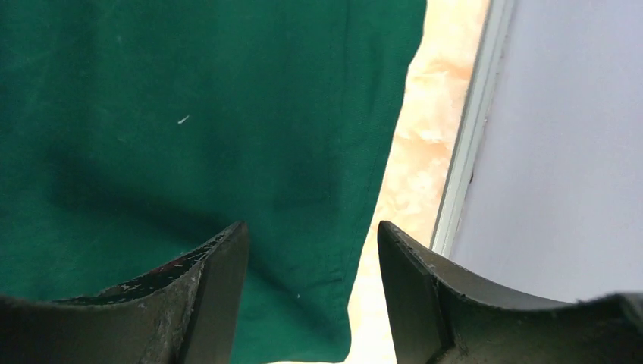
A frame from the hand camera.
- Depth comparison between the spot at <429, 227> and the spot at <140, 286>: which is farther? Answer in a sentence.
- Given the spot at <429, 227> and the spot at <140, 286>, the farther one from the lens is the spot at <429, 227>.
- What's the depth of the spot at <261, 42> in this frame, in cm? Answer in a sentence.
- The camera sees the spot at <261, 42> at a depth of 16.1cm.
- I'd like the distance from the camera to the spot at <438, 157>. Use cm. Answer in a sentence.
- Looking through the camera, the spot at <438, 157> is about 22.1cm away.
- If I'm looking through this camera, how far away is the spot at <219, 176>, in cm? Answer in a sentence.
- By my estimate, the spot at <219, 176> is 16.6cm from the camera.
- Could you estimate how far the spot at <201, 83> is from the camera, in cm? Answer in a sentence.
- By my estimate, the spot at <201, 83> is 15.3cm from the camera.
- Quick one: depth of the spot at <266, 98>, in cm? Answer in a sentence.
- The depth of the spot at <266, 98> is 16.7cm.
